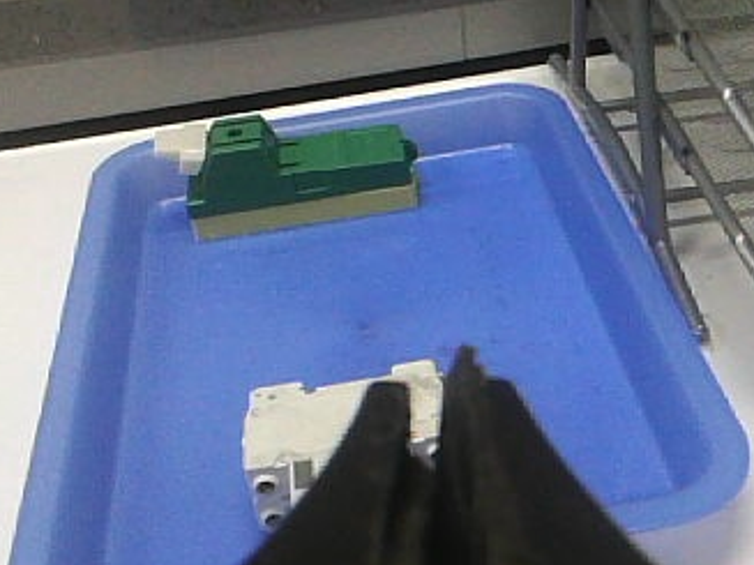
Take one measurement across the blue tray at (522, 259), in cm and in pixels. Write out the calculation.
Actual span: about 25.8 cm
Edges: (44, 404), (664, 284)
Span in pixels = sqrt((664 - 44)^2 + (404 - 284)^2) = 632 px
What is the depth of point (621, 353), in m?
0.479
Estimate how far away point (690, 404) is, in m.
0.419
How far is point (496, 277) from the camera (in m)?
0.539
